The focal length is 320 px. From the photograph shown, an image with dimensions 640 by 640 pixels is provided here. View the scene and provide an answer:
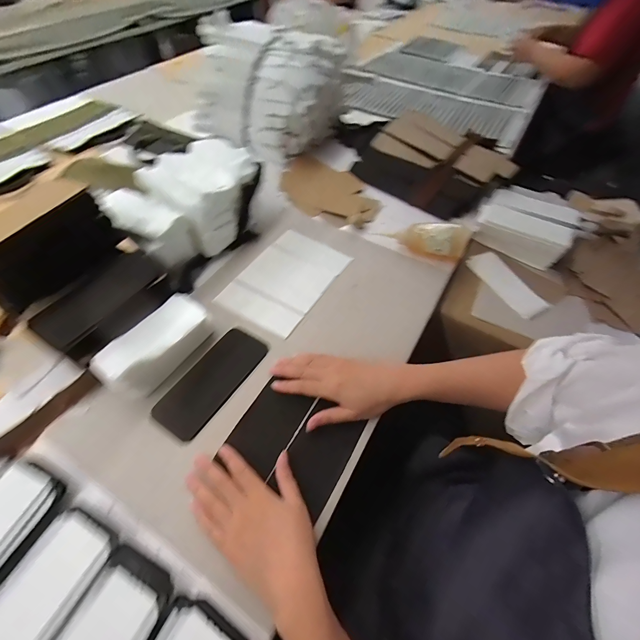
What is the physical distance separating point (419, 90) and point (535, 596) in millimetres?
1263

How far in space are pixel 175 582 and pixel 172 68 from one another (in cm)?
131.0

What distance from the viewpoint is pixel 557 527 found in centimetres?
21.7

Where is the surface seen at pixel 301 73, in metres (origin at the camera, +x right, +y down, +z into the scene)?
(-0.038, -0.501, 0.648)

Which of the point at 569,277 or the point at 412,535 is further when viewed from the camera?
the point at 569,277

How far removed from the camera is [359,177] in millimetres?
718

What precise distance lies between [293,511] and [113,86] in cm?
132.3

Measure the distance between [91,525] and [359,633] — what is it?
327 millimetres

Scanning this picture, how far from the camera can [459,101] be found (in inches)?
40.09

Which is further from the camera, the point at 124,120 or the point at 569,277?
the point at 124,120

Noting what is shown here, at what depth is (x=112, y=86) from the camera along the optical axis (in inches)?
40.27

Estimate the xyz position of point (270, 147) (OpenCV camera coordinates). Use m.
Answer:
(-0.116, -0.404, 0.746)

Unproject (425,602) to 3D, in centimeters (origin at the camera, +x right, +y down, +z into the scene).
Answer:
(10.2, 27.2, 30.8)

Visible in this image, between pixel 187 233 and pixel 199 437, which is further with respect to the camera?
pixel 187 233

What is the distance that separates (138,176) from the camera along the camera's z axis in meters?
0.530

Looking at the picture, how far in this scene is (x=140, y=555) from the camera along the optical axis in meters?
0.331

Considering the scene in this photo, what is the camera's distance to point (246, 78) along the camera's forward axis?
0.675 meters

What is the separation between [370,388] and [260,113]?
651mm

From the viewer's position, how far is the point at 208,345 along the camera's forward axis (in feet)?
1.618

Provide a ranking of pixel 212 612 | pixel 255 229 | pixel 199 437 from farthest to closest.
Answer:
pixel 255 229 → pixel 199 437 → pixel 212 612

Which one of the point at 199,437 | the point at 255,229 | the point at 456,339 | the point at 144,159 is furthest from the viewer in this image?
the point at 144,159

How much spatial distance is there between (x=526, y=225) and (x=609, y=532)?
51.8 centimetres

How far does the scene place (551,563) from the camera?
0.695 ft
